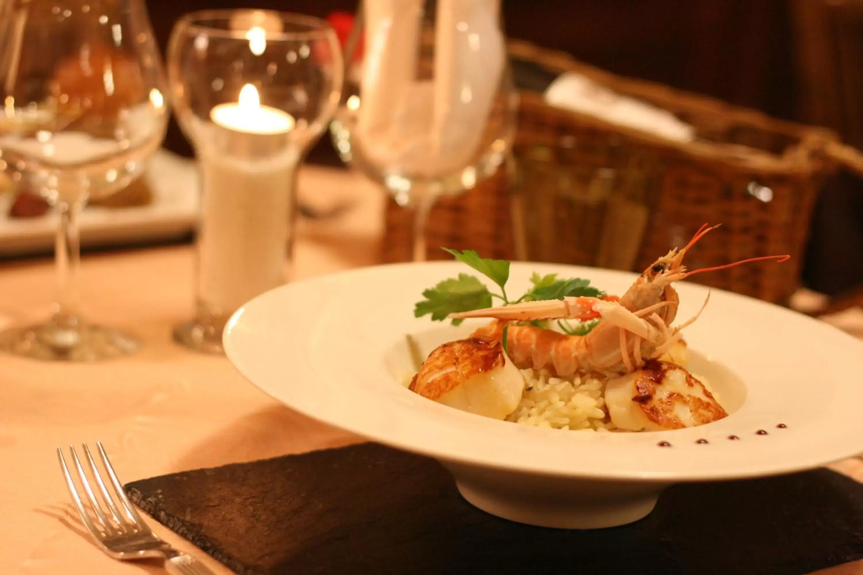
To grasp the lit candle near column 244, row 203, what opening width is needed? ~48 mm
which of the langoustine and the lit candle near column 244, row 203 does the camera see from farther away the lit candle
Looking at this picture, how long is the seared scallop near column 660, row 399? ~44 mm
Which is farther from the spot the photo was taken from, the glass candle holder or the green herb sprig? the glass candle holder
